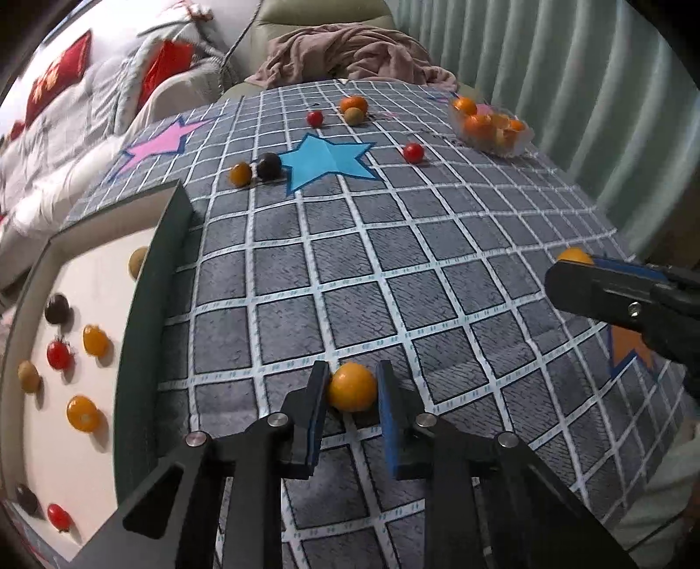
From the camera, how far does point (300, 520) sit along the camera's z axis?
8.9 cm

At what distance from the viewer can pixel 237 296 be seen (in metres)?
0.152

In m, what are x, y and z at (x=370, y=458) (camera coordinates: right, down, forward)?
(0.008, 0.073, 0.108)

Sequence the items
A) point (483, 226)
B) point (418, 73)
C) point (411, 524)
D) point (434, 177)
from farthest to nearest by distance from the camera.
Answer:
point (418, 73)
point (434, 177)
point (483, 226)
point (411, 524)

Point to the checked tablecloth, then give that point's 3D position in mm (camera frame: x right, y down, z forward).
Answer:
(394, 263), at (27, -23, 170)

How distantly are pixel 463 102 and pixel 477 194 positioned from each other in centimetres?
17.8

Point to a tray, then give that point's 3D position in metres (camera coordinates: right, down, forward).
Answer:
(171, 245), at (-0.128, -0.038, 0.157)

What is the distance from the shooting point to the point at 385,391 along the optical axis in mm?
98

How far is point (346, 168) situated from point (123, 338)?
0.225 meters

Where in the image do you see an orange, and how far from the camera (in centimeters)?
(353,104), 29.3 centimeters

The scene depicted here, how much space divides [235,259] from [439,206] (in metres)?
0.163

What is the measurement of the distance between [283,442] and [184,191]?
0.677ft

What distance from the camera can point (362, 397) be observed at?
4.26 inches

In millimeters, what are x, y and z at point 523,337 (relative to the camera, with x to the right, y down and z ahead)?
(106, 24, 142)

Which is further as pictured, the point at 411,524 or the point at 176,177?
the point at 176,177

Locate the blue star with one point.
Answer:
[328,160]

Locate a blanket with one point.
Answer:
(350, 57)

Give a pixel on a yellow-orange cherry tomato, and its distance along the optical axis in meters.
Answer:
[352, 390], 0.107 meters

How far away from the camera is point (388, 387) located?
9.9 centimetres

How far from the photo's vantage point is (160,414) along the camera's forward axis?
109 mm

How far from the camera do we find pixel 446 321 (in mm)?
148

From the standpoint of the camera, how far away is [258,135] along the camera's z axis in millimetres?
285

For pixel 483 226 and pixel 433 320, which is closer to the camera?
pixel 433 320
